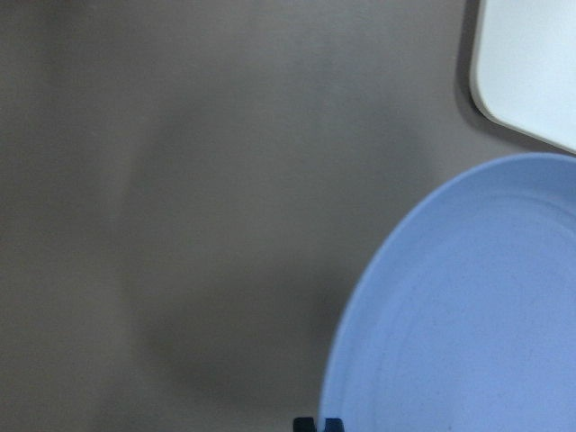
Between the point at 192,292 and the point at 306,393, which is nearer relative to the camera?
the point at 192,292

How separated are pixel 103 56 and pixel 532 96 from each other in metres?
0.34

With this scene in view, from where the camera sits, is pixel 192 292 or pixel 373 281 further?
pixel 192 292

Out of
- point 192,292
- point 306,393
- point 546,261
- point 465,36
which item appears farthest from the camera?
point 465,36

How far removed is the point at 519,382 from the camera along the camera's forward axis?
0.642 ft

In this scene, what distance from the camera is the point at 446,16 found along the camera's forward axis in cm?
32.5

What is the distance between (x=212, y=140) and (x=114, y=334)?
121 mm

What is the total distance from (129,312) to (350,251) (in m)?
0.14

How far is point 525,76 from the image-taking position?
1.164 ft

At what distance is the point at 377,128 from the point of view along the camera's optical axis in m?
0.30

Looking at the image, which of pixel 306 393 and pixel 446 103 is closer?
pixel 306 393

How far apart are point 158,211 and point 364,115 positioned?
155mm

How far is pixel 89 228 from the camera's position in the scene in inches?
8.66

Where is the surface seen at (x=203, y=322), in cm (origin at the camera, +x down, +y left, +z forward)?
(6.1, 4.9, 24.5)

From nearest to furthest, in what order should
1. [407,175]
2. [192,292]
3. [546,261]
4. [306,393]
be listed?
[546,261], [192,292], [306,393], [407,175]

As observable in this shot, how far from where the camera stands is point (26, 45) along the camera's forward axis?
0.684ft

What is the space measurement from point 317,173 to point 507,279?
0.424 feet

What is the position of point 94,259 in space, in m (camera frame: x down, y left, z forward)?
(0.022, 0.102, 0.221)

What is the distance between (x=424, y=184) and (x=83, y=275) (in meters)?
0.24

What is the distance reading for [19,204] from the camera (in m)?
0.21

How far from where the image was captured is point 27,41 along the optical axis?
0.685 ft

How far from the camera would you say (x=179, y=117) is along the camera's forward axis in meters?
0.24

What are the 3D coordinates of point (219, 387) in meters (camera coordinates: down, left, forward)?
(0.100, 0.041, 0.247)
